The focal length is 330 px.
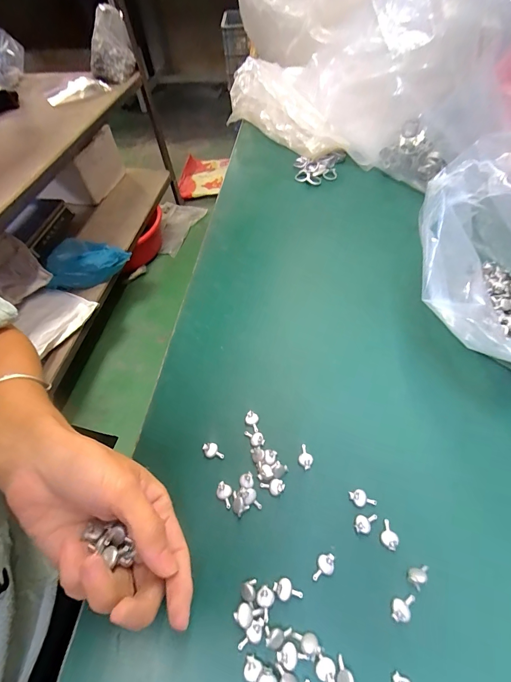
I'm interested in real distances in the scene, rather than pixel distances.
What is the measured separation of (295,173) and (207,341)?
12.89 inches

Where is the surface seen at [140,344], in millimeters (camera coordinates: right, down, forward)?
(-420, 11, 1196)

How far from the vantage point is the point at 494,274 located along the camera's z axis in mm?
331

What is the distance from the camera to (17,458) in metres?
0.201

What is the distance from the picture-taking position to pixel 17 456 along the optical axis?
0.660ft

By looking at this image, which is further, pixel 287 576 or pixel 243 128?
pixel 243 128

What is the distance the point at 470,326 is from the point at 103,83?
59.79 inches

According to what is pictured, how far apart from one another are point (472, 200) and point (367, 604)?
0.925 ft

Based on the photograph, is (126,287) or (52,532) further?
(126,287)

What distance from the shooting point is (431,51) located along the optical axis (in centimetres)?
38.0

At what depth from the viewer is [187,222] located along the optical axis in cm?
166.9

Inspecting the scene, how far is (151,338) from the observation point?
1.185 metres

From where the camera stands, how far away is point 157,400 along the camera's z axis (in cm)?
28.9

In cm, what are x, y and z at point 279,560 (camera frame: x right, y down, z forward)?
(1.6, 14.3, 21.4)

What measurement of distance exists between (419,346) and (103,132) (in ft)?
5.524

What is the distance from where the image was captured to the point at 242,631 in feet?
0.633

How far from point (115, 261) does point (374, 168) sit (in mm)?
917

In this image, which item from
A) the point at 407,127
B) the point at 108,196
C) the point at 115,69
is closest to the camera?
the point at 407,127

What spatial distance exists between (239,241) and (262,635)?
380 mm

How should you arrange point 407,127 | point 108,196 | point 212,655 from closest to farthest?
point 212,655 → point 407,127 → point 108,196

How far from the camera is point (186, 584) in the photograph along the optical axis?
184 millimetres

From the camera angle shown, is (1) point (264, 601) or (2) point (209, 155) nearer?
(1) point (264, 601)

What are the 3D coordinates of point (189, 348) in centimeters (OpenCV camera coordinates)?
(-6.5, 0.7, 31.9)
